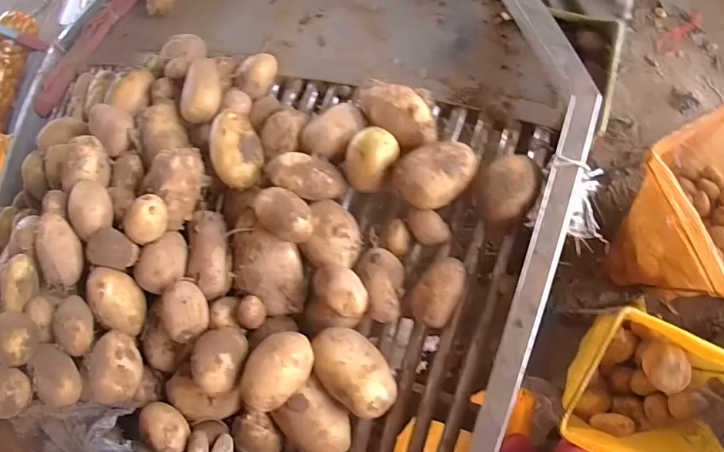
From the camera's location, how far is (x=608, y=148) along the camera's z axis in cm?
110.5

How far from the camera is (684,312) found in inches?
39.94

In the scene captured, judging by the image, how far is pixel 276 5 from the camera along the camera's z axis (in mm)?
621

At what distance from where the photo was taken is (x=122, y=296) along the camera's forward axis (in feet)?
1.440

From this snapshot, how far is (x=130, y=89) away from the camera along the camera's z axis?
1.803 feet

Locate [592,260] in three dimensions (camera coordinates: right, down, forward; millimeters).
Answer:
(565, 80, 1068)

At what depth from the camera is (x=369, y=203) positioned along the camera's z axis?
0.511 metres

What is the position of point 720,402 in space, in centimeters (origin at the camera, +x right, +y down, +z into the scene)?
(43.4, 21.4, 42.9)

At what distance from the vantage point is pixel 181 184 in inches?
18.46

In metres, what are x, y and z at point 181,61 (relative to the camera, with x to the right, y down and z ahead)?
(-0.250, -0.218, 0.572)

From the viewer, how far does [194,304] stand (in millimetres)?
442

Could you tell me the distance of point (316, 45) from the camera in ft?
1.885
